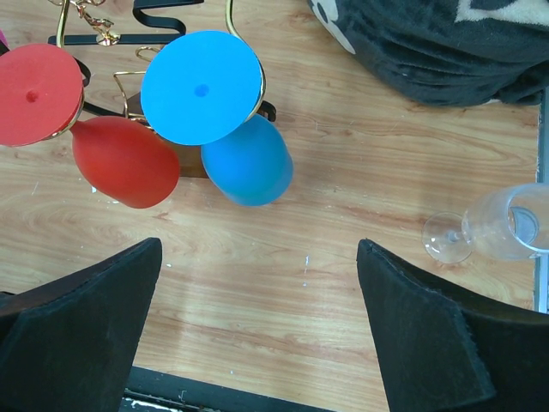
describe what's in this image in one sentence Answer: A wrist-camera view of a wood-grain surface with red and blue items on a metal rack, a dark fabric with white markings, and a clear stemmed glass lying on its side, with two dark gripper fingers at the bottom.
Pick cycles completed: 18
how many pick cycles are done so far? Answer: 18 pick cycles have been completed.
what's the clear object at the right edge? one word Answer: Glass
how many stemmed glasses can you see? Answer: There is one stemmed glass.
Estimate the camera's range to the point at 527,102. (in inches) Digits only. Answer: 17.8
